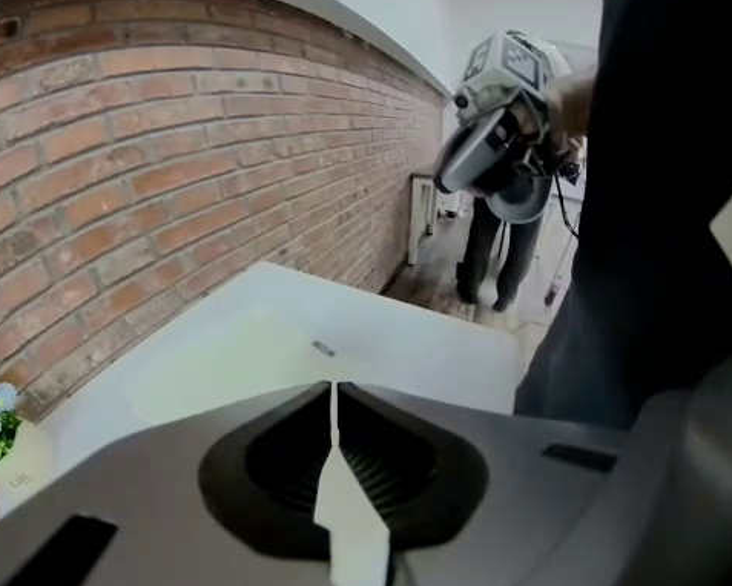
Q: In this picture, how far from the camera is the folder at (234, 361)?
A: The z-distance from the camera to the folder at (234, 361) is 33.5 cm.
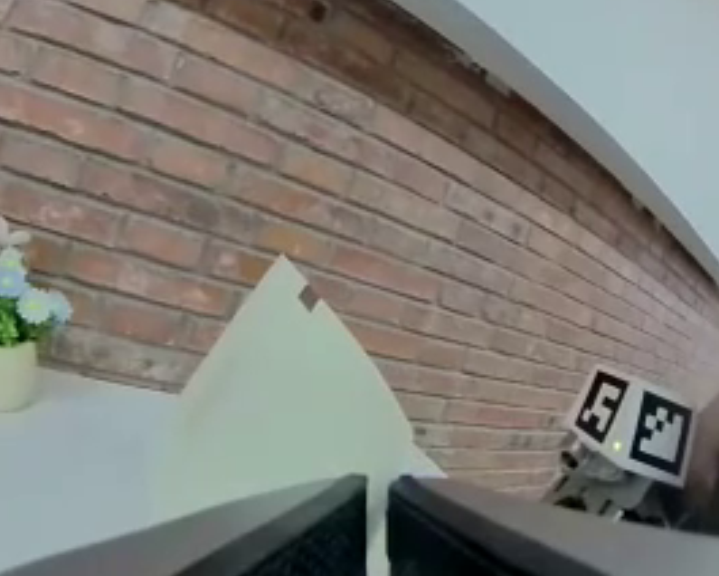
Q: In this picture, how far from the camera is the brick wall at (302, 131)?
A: The z-distance from the camera to the brick wall at (302, 131) is 59.8 cm.
